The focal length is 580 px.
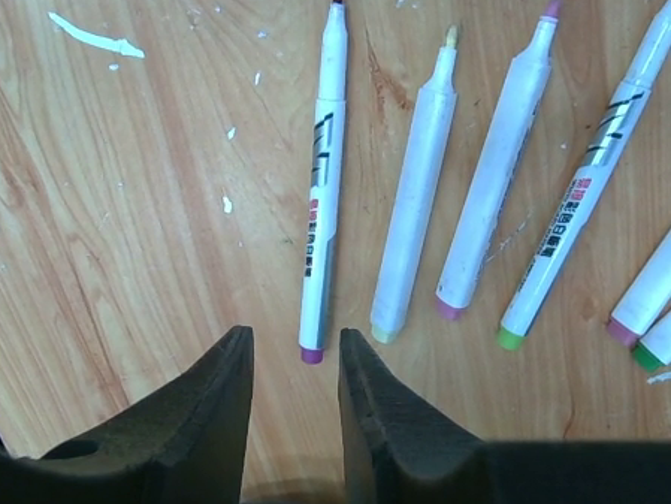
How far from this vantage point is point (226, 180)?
0.211 meters

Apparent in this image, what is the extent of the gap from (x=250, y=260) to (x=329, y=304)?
0.035 m

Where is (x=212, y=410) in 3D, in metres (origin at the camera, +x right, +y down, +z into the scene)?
(-0.020, 0.025, 0.091)

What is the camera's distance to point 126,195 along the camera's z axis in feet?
0.706

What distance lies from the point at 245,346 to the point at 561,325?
14.1cm

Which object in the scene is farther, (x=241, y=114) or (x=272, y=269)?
(x=272, y=269)

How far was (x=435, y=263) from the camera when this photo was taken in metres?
0.218

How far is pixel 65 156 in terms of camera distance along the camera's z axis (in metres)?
0.211

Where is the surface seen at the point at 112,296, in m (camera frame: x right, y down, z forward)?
(-0.090, 0.018, 0.231)

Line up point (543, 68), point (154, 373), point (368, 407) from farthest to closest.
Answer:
point (154, 373) → point (543, 68) → point (368, 407)

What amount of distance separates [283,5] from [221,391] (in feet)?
0.451

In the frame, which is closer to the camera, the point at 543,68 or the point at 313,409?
the point at 543,68

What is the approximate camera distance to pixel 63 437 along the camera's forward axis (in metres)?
0.258

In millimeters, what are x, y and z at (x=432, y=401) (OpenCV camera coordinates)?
(40, 62, 240)

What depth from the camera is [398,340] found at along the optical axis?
231 mm

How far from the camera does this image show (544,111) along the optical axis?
19.7cm

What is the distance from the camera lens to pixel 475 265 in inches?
8.13

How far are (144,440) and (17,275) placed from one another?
18.5 centimetres

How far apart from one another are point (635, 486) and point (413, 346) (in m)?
0.200

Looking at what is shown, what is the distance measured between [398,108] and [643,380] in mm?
145

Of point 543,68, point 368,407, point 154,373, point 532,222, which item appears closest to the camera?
point 368,407

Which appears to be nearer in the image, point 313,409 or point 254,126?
point 254,126

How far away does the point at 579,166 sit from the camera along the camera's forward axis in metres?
0.202
